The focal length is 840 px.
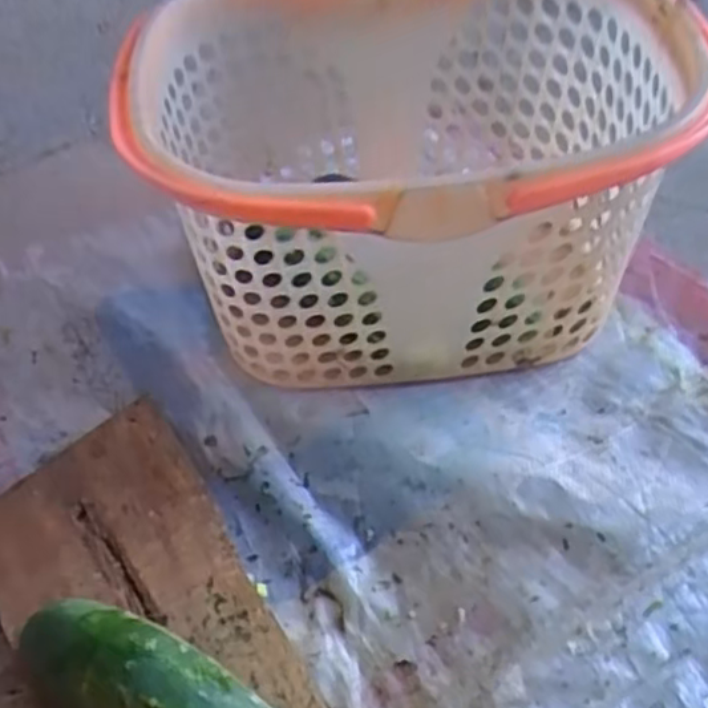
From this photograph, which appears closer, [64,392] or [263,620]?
[263,620]

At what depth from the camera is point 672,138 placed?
0.532m

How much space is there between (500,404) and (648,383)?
118 mm

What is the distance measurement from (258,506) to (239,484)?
2.5cm

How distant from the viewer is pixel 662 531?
0.548 metres

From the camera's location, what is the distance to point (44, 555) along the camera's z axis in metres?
0.574

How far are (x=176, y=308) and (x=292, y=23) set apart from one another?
273 millimetres

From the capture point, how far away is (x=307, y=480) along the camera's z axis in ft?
2.076

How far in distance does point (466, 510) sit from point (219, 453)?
195 mm

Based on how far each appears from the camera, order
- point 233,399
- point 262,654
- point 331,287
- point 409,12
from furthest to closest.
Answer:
point 409,12, point 233,399, point 331,287, point 262,654

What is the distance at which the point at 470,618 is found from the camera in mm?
536

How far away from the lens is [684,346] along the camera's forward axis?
0.701 metres

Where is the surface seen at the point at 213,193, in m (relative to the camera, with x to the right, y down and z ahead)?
(-0.086, -0.098, 0.516)

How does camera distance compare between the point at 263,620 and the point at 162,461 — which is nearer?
the point at 263,620

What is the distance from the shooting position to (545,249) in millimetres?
588

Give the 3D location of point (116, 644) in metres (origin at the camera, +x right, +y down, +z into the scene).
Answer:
(-0.133, 0.163, 0.461)

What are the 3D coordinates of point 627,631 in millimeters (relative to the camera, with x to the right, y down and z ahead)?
(173, 176, 531)

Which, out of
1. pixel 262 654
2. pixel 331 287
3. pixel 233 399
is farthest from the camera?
pixel 233 399

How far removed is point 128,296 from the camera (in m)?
0.755

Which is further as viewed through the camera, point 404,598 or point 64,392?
point 64,392

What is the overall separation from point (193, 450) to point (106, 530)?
3.57 inches

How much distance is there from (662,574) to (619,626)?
44 mm

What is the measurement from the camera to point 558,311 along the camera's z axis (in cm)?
64.9
